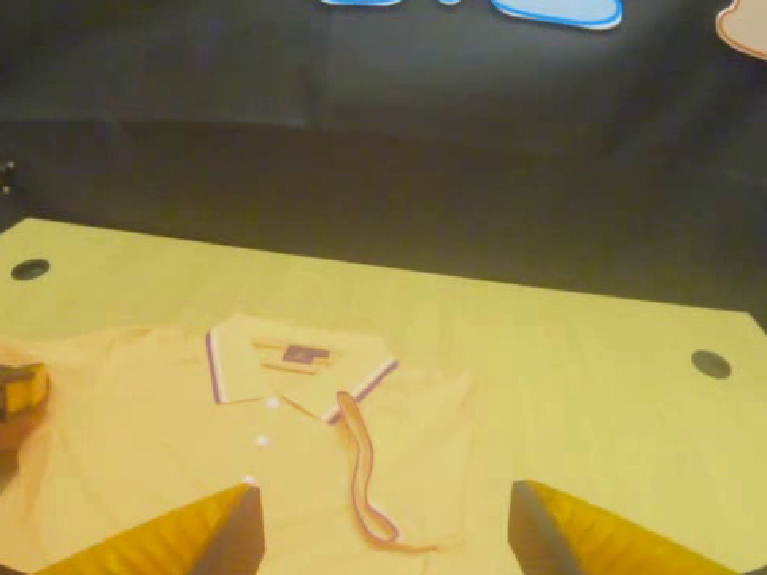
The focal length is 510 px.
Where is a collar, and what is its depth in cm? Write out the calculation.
Pixel: (277, 359)
Edge pixels: (206, 354), (379, 384)
Span in pixels = √((379 - 206)² + (384 - 354)²) = 176 px
Actual span ≈ 16.0 cm
Distance = focal length · actual span / span in pixels = 510 · 16.0 / 176 = 46.4 cm
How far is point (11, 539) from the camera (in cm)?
22.3
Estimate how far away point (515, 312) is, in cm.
57.7
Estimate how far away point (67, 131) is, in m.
0.603
